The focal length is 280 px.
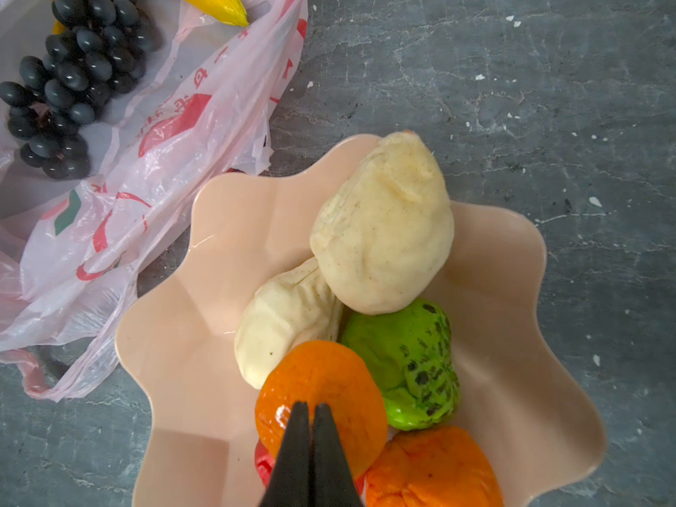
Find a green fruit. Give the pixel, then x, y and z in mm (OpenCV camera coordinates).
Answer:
[408, 364], at (33, 51, 142)

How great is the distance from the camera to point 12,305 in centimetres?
18.3

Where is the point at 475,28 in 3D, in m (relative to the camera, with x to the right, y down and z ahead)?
(0.112, -0.174, 0.246)

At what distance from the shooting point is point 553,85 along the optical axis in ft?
0.782

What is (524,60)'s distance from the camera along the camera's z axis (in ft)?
0.792

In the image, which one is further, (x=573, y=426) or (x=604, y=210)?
(x=604, y=210)

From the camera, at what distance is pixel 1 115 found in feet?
0.699

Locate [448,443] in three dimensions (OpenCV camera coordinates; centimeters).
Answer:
(5.0, 8.3, 13.7)

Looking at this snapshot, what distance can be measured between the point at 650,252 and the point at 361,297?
0.742 ft

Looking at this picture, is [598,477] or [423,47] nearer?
[598,477]

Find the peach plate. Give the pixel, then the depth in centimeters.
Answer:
[197, 350], 18.8 centimeters

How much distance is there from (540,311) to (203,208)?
0.793 feet

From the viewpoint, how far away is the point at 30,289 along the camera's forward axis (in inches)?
7.40

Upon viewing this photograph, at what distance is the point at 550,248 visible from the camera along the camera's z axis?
0.733 ft

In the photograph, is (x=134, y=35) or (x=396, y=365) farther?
(x=134, y=35)

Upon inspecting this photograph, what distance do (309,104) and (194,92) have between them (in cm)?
11.3

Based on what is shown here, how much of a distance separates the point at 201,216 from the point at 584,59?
308mm

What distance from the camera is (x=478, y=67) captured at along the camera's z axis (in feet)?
0.793

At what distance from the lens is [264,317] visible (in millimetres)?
158
